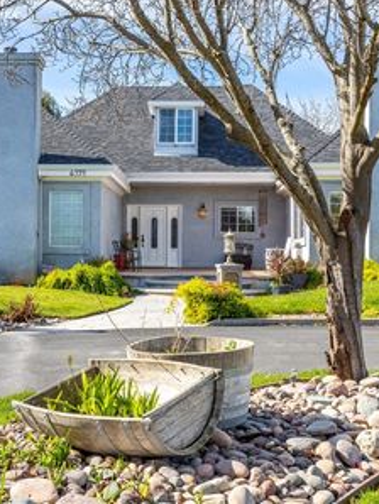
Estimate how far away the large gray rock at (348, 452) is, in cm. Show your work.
Endpoints: (337, 440), (359, 464)
True size ~ 22.5 cm
Size in pixels = sqrt((359 - 337)**2 + (464 - 440)**2) = 33 px
Focal length ~ 680 px
Depth = focal length * true size / size in pixels = 680 * 22.5 / 33 = 463.6 cm
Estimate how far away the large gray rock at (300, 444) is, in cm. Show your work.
Endpoints: (285, 441), (320, 441)
True size ~ 24.7 cm
Size in pixels = 320 - 285 = 35 px
Depth = focal length * true size / size in pixels = 680 * 24.7 / 35 = 479.9 cm
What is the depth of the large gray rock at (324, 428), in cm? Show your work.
Endpoints: (305, 428), (338, 428)
True size ~ 25.1 cm
Size in pixels = 338 - 305 = 33 px
Depth = focal length * true size / size in pixels = 680 * 25.1 / 33 = 517.2 cm
